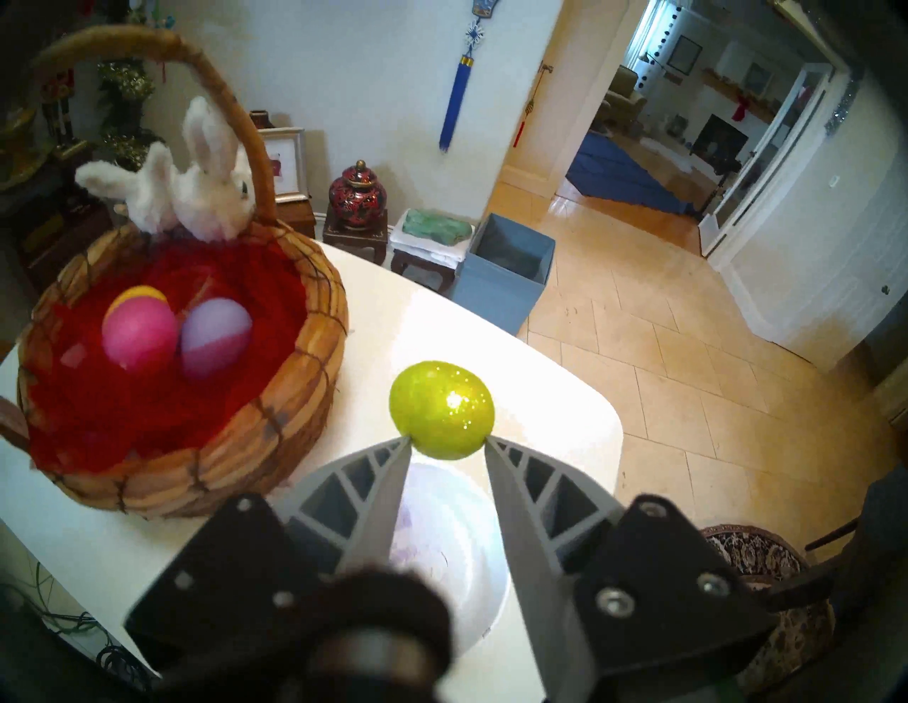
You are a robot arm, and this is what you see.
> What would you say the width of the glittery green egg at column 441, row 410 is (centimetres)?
That'd be about 4 cm.
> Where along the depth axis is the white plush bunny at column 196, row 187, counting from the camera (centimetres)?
The white plush bunny at column 196, row 187 sits about 21 cm away.
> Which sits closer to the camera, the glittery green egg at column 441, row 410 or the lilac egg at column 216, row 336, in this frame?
The glittery green egg, it seems.
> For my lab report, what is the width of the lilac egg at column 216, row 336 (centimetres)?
It's about 4 cm across.
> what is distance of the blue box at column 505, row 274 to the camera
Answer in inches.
It's 51 in away.
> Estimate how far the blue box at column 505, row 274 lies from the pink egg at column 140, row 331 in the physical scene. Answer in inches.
I get 48 in.
